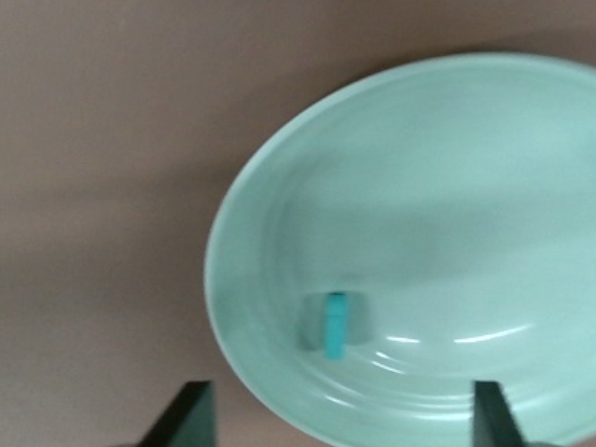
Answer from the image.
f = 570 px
[request] does the green plate at pixel 480,255 fall within 50 millimetres of gripper tips
Yes or no?
[reply] No.
